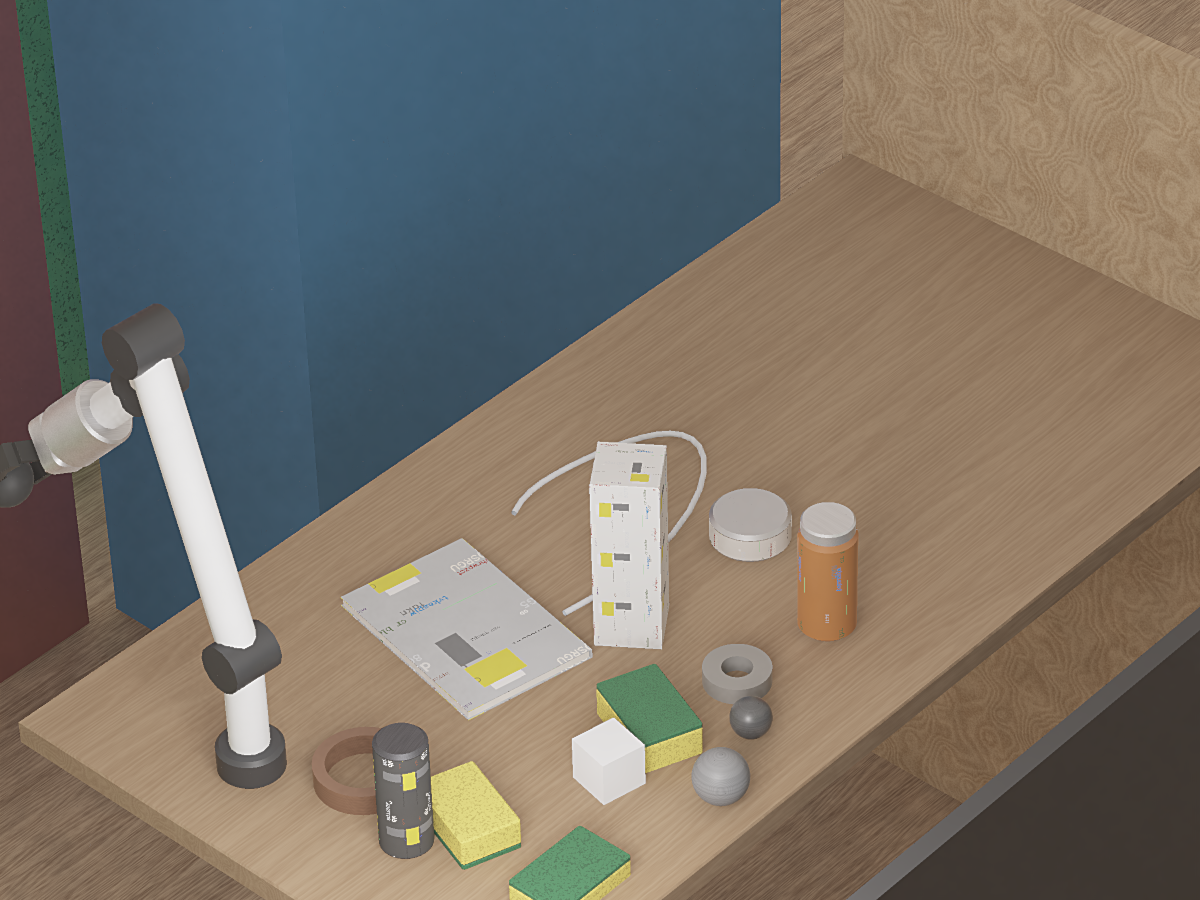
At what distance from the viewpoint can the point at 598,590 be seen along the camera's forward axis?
460.0 cm

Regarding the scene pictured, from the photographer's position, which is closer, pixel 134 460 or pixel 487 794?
pixel 487 794

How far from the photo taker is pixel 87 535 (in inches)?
244.74

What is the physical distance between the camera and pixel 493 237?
5677 mm

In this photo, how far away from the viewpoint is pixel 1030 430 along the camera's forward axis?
490.4cm

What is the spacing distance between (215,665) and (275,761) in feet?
0.423

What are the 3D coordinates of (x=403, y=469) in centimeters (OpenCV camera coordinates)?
(-20.7, 2.1, 487.6)

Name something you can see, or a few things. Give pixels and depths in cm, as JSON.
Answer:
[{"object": "sponge", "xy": [652, 715], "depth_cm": 450.2}]

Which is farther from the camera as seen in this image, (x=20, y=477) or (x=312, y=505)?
(x=312, y=505)

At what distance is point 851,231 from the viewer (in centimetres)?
519.4

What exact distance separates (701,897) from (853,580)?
1127 mm

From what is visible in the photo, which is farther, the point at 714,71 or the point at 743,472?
the point at 714,71

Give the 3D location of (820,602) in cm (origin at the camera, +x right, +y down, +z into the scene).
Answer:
(21.9, 15.2, 460.5)

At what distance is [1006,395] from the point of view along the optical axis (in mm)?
4952

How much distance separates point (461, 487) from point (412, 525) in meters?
0.079

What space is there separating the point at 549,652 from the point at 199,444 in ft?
4.043

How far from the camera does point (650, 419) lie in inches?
194.23

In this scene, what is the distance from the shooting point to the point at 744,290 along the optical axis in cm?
511.1
